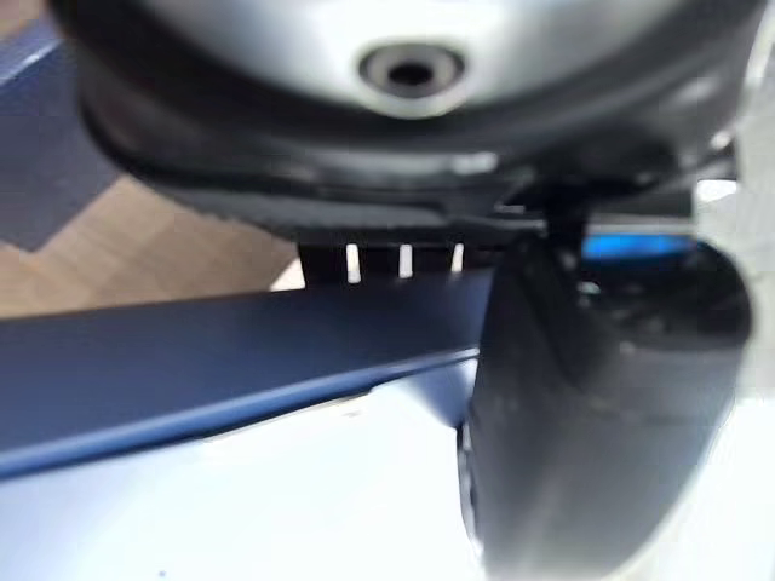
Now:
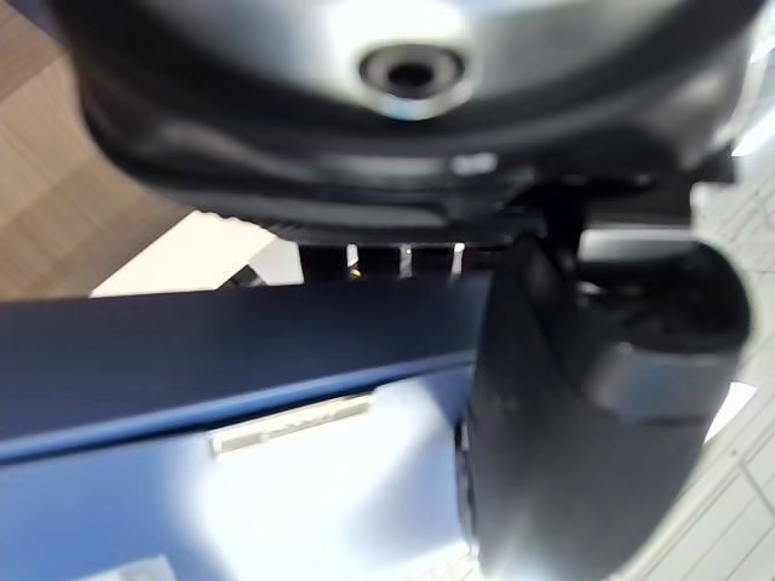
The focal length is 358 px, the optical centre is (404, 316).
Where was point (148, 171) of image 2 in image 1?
on the gripper
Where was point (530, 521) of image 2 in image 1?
moved
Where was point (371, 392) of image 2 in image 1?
moved
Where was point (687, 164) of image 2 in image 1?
on the gripper
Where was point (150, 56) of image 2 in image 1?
on the gripper
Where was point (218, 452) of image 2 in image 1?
moved
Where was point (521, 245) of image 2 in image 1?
on the gripper
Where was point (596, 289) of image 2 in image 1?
on the gripper
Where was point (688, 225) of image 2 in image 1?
on the gripper
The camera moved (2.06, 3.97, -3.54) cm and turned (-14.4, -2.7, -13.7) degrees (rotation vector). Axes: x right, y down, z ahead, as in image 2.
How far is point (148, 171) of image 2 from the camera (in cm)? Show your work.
Same point in image 1: it moves with the camera, so can't triangulate
Depth by eye ≈ 5.1 cm
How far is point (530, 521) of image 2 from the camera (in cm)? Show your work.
Same point in image 1: it moved, so can't triangulate
Depth by eye ≈ 7.1 cm
